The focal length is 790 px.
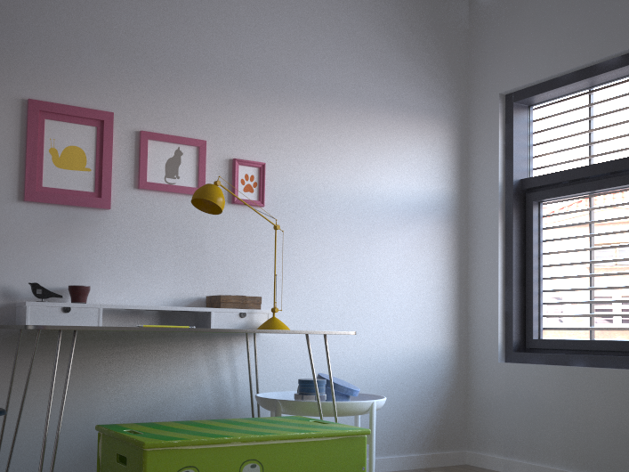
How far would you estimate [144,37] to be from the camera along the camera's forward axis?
373 cm

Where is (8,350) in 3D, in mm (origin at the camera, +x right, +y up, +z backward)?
(-1281, -478, -3260)

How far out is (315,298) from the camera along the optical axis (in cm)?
408

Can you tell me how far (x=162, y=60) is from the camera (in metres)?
3.76

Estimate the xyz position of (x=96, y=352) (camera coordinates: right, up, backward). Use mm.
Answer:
(-966, -514, -3454)

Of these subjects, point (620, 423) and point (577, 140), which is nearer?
point (620, 423)

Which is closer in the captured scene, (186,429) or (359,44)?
(186,429)

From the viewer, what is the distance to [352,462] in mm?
2622

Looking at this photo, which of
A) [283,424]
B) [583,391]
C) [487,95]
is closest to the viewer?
[283,424]

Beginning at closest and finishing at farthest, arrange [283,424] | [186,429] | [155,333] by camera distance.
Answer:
[186,429] → [283,424] → [155,333]

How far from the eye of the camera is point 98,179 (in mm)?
3526

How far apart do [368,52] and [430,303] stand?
4.72ft

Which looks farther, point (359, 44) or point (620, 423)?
point (359, 44)

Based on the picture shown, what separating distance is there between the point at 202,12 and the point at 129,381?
180 cm

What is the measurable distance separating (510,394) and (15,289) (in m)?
2.61

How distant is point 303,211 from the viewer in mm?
4100

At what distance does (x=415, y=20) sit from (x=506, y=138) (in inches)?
33.7

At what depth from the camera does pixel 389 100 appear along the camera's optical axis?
447 cm

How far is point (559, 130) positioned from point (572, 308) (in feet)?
3.23

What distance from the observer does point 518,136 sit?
4540mm

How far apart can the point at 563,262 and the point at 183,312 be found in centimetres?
207

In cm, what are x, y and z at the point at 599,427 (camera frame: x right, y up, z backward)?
(138, -93, -378)

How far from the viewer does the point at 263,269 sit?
394cm
